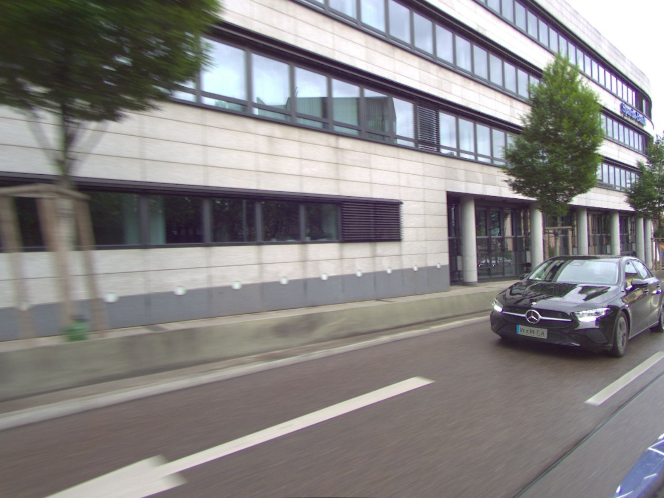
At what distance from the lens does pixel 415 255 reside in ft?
51.6

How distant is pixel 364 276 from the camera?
13.9 meters

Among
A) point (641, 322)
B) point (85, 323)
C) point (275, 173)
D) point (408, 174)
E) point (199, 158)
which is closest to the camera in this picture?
point (641, 322)

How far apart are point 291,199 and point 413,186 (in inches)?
227

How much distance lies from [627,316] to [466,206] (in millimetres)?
13923

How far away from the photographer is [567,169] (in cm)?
1377

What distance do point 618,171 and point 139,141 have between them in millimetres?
35926

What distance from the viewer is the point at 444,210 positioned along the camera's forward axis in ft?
55.9

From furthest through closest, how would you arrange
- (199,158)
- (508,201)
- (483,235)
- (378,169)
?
(508,201), (483,235), (378,169), (199,158)

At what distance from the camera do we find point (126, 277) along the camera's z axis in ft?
30.0

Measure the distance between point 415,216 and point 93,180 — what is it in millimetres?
10905

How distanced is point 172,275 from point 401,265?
326 inches

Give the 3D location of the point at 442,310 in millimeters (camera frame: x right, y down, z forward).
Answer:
(2245, 1197, 8406)

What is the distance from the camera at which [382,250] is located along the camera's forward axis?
47.8ft

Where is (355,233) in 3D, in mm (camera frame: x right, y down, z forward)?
(852, -515, 14615)

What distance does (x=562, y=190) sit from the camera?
549 inches

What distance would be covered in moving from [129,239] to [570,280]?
30.6 ft

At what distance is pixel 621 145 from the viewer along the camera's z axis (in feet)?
107

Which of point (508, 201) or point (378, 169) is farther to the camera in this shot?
point (508, 201)

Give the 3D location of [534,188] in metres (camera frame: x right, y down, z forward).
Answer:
(7.34, -2.13, 14.97)

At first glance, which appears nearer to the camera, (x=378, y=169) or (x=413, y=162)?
(x=378, y=169)

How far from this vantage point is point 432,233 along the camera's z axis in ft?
53.8

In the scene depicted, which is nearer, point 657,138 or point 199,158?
point 199,158
